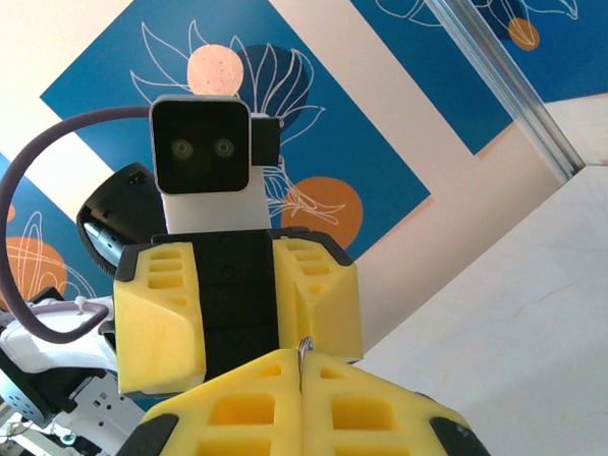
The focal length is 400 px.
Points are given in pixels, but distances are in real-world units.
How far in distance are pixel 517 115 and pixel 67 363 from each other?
80.6 centimetres

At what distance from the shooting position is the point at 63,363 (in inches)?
14.93

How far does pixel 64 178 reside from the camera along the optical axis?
720mm

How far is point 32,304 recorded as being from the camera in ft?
1.367

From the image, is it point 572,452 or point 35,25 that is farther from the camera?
point 35,25

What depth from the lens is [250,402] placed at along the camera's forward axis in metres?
0.071

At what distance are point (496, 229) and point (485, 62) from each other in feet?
1.039

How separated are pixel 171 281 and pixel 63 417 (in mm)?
418

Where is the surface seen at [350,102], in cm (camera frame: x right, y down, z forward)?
(8.6, -23.0, 73.3)

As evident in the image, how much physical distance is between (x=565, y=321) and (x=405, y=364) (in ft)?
0.800

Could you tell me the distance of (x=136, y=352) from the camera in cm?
11.3

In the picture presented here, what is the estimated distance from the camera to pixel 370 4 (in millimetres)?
703

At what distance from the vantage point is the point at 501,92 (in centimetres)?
73.8

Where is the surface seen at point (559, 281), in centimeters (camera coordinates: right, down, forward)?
(35.2, 7.4, 55.2)

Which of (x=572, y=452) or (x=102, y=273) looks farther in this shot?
(x=102, y=273)

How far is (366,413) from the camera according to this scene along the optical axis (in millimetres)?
72

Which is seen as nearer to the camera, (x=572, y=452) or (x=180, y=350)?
(x=180, y=350)
